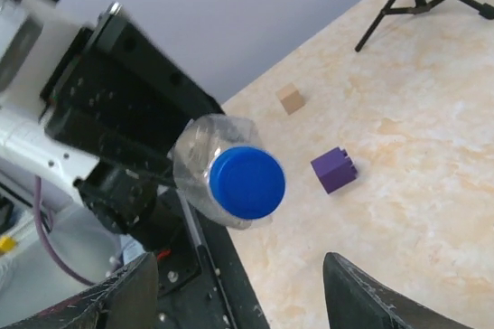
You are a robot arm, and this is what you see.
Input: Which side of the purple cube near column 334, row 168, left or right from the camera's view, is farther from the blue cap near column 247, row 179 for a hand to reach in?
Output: right
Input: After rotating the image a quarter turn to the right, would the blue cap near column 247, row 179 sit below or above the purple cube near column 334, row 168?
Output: above
